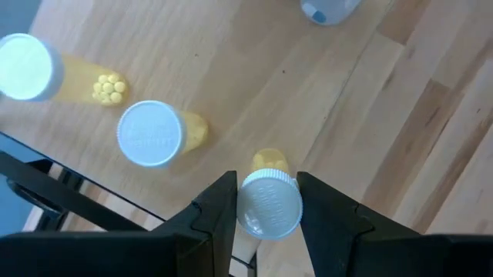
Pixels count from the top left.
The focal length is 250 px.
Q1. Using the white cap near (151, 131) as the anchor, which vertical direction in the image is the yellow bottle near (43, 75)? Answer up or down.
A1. Up

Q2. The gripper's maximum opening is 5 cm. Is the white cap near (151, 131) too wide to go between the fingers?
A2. No

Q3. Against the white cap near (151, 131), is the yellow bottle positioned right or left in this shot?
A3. Left

